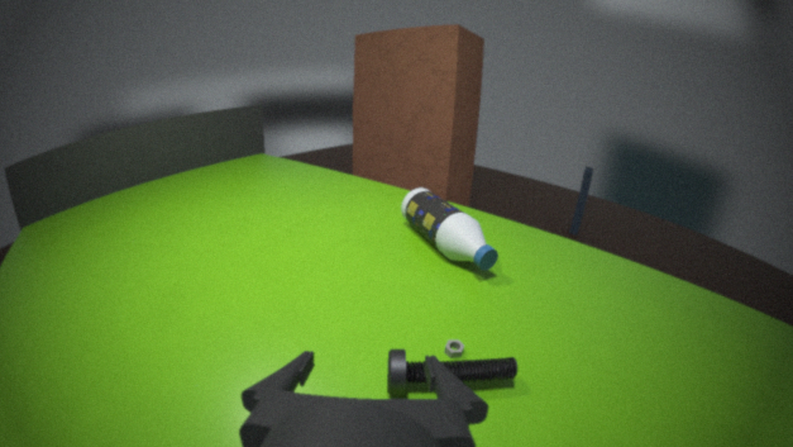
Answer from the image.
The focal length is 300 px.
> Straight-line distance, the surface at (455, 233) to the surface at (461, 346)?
16.3 centimeters
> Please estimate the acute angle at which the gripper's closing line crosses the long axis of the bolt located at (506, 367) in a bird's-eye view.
0°
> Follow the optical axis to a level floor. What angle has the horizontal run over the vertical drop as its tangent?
66°
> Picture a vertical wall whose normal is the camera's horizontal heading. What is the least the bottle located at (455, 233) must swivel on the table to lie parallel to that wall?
66°
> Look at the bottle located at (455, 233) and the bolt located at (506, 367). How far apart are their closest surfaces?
14.3 centimeters
